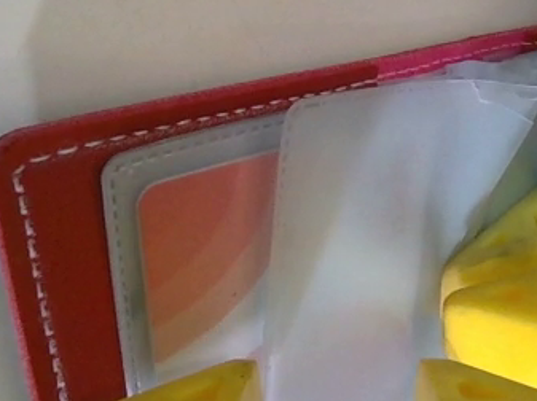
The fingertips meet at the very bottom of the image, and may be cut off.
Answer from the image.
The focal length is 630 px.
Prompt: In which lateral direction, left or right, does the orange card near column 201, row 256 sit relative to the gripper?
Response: left

